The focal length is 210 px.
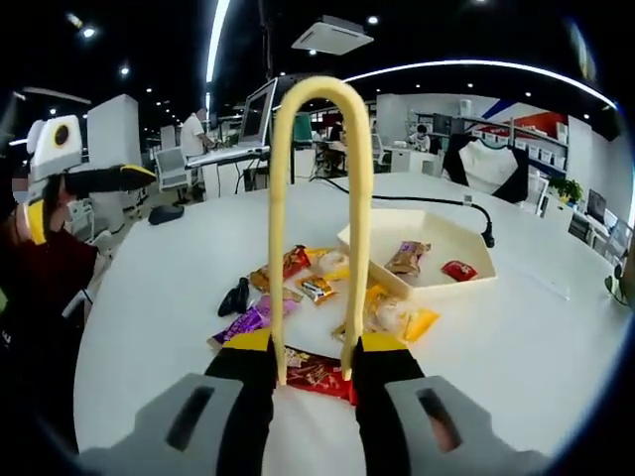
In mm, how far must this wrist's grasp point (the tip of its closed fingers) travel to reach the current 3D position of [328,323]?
44

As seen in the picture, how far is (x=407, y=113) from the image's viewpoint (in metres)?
4.50

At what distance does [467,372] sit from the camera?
102mm

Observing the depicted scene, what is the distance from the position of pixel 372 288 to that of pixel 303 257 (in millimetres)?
89

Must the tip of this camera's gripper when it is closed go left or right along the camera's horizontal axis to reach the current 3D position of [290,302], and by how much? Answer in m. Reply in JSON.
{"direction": "left", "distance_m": 0.033}

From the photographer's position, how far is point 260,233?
0.33 metres

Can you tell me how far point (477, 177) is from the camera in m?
0.72

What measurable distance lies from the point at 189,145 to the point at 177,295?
10.164 feet

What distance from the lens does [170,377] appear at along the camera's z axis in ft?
0.34

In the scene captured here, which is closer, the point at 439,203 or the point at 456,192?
the point at 439,203

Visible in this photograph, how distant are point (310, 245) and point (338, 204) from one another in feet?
0.63

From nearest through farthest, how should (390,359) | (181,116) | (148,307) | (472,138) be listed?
(390,359), (148,307), (472,138), (181,116)

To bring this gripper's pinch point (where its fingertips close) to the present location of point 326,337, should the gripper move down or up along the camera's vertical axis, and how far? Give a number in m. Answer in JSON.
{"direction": "down", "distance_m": 0.026}

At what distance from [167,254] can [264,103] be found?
1.882ft

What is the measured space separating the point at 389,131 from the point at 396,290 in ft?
20.05

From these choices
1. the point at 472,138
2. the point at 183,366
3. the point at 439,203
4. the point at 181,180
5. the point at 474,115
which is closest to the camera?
the point at 183,366

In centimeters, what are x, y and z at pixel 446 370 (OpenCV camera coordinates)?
(10.0, 10.2, 11.0)

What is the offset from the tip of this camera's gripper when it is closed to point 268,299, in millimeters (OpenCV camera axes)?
(-51, -1, 43)

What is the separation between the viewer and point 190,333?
0.15 meters

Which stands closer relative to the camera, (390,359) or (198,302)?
(390,359)

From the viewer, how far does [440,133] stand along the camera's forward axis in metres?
2.83

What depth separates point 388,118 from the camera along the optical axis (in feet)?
16.24

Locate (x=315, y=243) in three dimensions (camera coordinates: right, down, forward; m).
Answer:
(0.000, 0.010, 0.295)

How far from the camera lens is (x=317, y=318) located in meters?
0.17

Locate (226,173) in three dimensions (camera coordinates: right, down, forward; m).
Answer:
(-0.862, -0.621, 1.848)

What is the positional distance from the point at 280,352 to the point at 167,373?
11.4 cm

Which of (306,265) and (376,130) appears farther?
(376,130)
